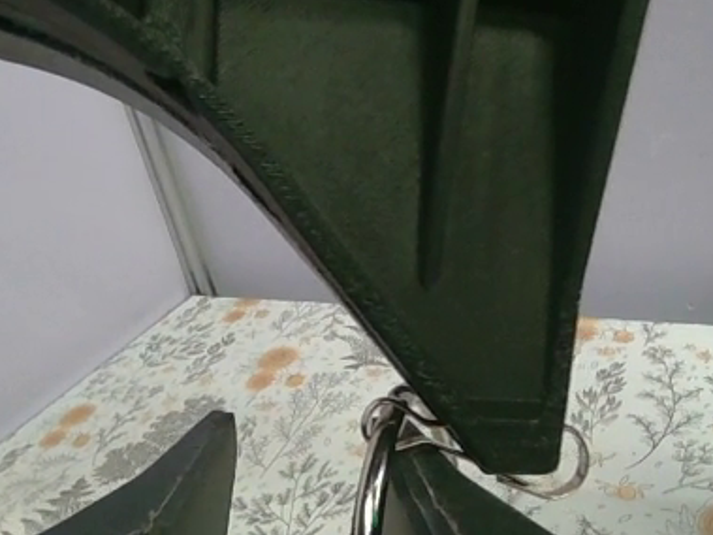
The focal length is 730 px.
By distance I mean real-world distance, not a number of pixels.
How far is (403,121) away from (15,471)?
69.1cm

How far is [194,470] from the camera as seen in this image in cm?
10.4

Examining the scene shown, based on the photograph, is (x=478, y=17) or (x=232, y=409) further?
(x=232, y=409)

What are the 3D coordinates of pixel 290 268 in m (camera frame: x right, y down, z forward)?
(-0.084, 0.002, 0.928)

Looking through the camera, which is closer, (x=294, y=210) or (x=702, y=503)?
(x=294, y=210)

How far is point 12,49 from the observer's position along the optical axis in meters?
0.120

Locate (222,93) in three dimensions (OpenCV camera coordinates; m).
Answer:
(-0.019, -0.024, 0.104)

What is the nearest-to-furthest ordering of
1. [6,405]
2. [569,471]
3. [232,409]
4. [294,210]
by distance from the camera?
[294,210] → [569,471] → [232,409] → [6,405]

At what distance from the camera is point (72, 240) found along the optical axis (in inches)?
33.26

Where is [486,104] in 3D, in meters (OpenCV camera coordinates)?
(0.019, -0.023, 0.110)

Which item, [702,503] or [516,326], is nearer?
[516,326]

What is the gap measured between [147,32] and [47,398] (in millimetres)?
802

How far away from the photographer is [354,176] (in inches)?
4.25

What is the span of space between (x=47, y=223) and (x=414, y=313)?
0.795 metres

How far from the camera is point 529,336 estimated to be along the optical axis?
11.3cm

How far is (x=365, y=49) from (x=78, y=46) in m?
0.040

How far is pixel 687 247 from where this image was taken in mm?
684

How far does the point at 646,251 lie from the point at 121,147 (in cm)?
61.1

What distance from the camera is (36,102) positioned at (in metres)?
0.805

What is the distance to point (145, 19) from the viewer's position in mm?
97

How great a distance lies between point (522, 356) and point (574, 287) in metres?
0.013

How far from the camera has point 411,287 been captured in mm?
110

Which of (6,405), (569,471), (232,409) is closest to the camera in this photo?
(569,471)
